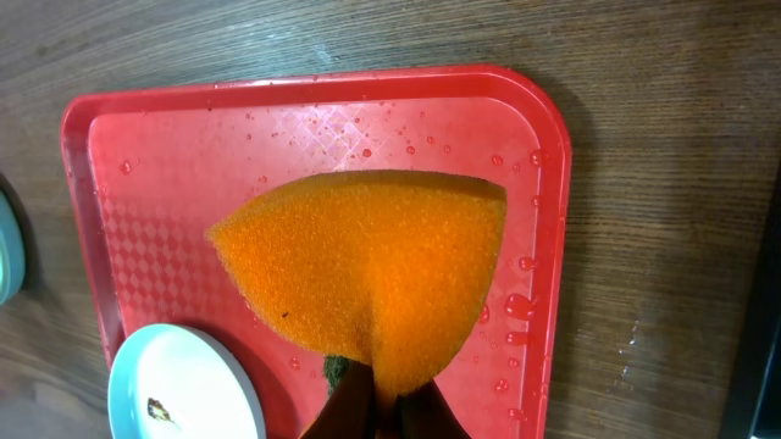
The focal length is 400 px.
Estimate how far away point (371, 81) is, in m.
0.21
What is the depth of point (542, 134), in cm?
19.6
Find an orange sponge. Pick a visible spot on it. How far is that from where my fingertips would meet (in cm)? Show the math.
Where the fingertips would meet: at (385, 363), depth ≈ 9.5 cm
Orange sponge: at (359, 250), depth ≈ 7.6 cm
Ahead = object depth - fingertip depth = 7.6 - 9.5 = -1.9 cm
Right of the fingertips ≈ -0.5 cm
Down from the fingertips ≈ -2.9 cm
Total distance = sqrt(ahead^2 + right^2 + down^2) = sqrt((-1.9)^2 + (-0.5)^2 + (-2.9)^2) = 3.5 cm
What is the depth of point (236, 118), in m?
0.28
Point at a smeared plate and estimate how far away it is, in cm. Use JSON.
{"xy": [183, 395], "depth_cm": 36.7}
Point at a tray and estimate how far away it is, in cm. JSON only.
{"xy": [175, 151], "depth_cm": 30.7}
